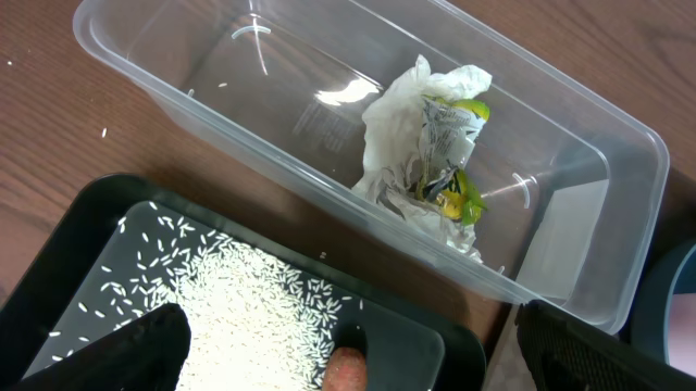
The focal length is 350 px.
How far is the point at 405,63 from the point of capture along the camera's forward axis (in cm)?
25.7

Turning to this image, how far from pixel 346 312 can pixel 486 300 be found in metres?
0.11

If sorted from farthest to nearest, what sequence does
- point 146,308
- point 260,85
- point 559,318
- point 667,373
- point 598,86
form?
point 598,86 > point 260,85 > point 146,308 > point 559,318 > point 667,373

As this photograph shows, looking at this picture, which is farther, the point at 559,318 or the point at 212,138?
the point at 212,138

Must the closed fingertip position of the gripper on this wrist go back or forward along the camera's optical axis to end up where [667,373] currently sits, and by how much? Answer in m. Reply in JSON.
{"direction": "back", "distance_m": 0.038}

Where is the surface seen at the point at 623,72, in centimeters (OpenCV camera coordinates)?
(27.1, -12.3, 34.7)

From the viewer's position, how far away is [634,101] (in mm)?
341

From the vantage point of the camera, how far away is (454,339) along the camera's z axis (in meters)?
0.25

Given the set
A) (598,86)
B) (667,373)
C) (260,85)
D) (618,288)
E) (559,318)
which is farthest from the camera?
(598,86)

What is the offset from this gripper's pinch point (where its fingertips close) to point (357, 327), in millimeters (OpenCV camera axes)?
(6, 60, 157)

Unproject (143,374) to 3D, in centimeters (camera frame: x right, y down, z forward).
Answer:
(-4.7, 4.0, 7.8)

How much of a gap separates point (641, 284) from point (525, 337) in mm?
277

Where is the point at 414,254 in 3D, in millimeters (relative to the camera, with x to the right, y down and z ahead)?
(47, 43, 258)

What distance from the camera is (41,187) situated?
9.39 inches

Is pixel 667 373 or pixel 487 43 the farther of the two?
pixel 487 43

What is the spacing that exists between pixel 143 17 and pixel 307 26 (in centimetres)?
11.9

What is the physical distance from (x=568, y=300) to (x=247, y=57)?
28.5 cm

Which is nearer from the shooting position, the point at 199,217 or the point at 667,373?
the point at 667,373

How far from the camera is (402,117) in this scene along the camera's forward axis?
0.25m

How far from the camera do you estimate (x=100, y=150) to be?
0.25m

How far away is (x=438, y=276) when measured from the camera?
0.27m

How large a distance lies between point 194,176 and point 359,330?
0.536 ft

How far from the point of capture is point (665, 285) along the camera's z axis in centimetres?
25.3

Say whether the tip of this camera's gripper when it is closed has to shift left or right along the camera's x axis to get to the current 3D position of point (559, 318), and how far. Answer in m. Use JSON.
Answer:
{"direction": "right", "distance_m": 0.048}

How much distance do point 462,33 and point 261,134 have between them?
15.6cm

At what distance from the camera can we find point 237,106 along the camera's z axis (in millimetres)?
271

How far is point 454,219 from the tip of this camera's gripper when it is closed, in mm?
166
